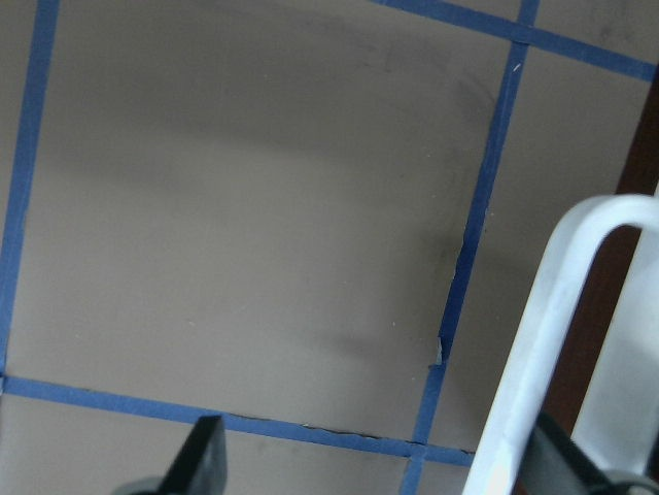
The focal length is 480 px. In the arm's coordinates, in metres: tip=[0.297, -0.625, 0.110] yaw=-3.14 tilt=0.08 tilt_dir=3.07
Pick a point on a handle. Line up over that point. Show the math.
Handle: at (535, 350)
Where the gripper would land: (337, 332)
Error right in the picture ≈ 0.050 m
Error up in the picture ≈ 0.028 m, ignoring height (the point only appears below the landing spot because of the viewpoint)
Picture right, in the arm's axes = (cos(yaw), sin(yaw)) = (cos(-3.14), sin(-3.14)) = (-1.000, -0.002)
Picture up, in the arm's axes = (-sin(yaw), cos(yaw)) = (0.002, -1.000)
Move = error right · picture right + error up · picture up = 0.050 · (-1.000, -0.002) + 0.028 · (0.002, -1.000) = (-0.050, -0.028) m
Goal = tip + move = (0.297, -0.625) + (-0.050, -0.028) = (0.247, -0.653) m
Length of the move = √((-0.050)² + (-0.028)²) = 0.057 m
Lined up before the move (within 0.02 m)? 0.057 ≥ 0.02, so no
